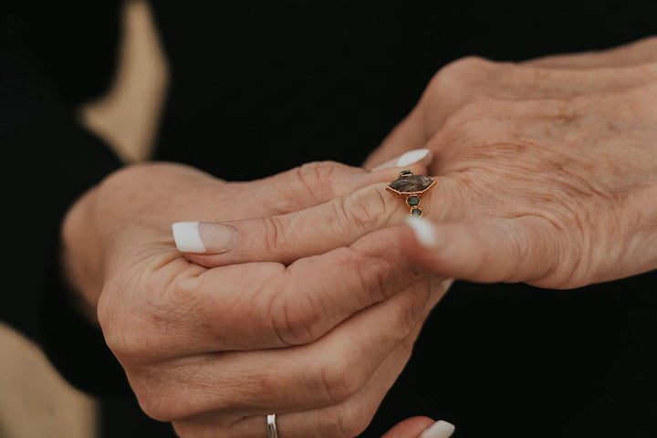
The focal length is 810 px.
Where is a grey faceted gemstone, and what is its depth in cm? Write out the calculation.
Position in the image: (411, 184)
Endpoints: (388, 187), (434, 182)
Size in pixels = sqrt((434 - 388)^2 + (187 - 182)^2) = 46 px
Actual size ≈ 1.5 cm
Depth = focal length * actual size / size in pixels = 810 * 1.5 / 46 = 26.4 cm
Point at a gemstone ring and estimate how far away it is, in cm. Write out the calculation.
Position in the image: (411, 189)
Endpoints: (397, 176), (421, 210)
Size in pixels = sqrt((421 - 397)^2 + (210 - 176)^2) = 42 px
Actual size ≈ 1.3 cm
Depth = focal length * actual size / size in pixels = 810 * 1.3 / 42 = 25.1 cm
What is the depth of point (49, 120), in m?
0.369
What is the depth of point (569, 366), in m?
0.304
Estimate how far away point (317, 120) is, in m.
0.373
